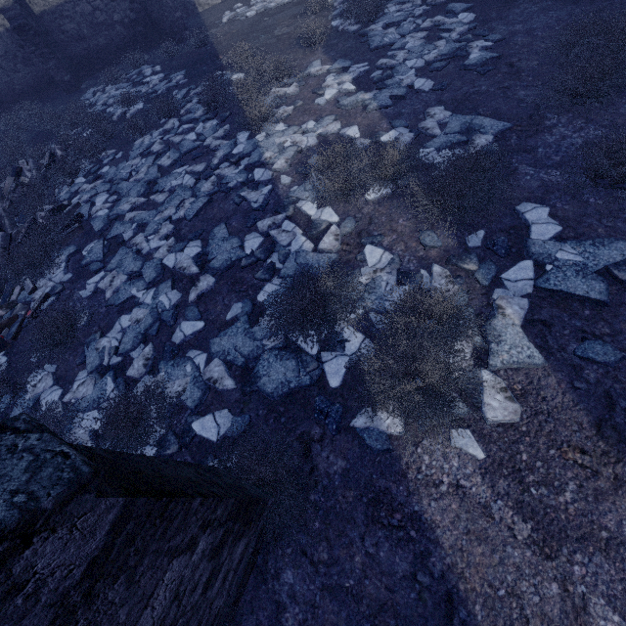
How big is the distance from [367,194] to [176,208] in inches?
148

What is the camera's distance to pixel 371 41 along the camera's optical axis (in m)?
7.70

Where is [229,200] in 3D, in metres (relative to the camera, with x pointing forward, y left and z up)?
(5.88, 1.57, 2.12)

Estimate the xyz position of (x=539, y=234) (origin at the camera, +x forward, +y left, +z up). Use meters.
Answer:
(3.66, -2.65, 0.92)

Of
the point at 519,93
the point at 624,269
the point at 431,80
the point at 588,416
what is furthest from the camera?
the point at 431,80

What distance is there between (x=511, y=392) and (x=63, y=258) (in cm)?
774

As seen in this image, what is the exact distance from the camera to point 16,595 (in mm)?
1061

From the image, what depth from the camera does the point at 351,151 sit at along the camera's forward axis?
5.09m

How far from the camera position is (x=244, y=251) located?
4883mm

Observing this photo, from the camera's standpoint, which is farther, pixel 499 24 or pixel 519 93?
pixel 499 24

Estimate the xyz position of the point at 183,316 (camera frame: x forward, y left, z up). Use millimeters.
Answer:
(4598, 1904, -50)

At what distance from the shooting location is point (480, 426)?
9.38 ft

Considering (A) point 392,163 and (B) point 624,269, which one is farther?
(A) point 392,163

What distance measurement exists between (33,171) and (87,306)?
19.5ft

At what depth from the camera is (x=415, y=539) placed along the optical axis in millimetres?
2564

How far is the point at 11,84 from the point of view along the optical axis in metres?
13.4

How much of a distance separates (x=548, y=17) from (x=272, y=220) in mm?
7093

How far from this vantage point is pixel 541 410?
2803 millimetres

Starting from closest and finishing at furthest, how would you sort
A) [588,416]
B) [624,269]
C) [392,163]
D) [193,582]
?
[193,582] < [588,416] < [624,269] < [392,163]

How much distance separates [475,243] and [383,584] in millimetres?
3615

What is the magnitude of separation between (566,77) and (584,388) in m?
4.82

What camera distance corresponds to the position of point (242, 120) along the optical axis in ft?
23.4

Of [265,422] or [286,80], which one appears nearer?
[265,422]
